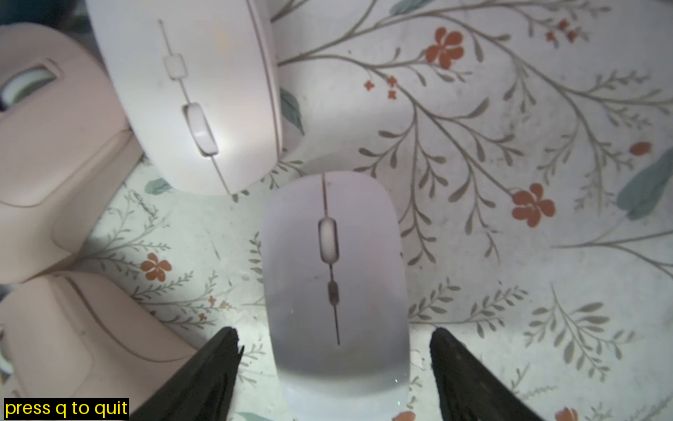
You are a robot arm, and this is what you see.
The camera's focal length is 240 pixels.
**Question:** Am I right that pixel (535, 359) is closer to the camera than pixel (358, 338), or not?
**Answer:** no

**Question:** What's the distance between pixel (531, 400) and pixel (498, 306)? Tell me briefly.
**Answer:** Roughly 2.0 in in a straight line.

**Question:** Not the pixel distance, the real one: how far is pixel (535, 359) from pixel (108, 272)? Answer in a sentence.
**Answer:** I get 8.6 in.

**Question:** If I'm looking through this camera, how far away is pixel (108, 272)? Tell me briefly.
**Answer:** Close to 4.7 in.

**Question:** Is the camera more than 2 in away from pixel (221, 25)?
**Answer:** yes

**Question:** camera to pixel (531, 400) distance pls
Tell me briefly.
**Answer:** 4.8 in.

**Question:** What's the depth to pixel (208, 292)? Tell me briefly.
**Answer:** Depth: 4.7 in.

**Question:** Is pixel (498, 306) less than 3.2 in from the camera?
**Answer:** no

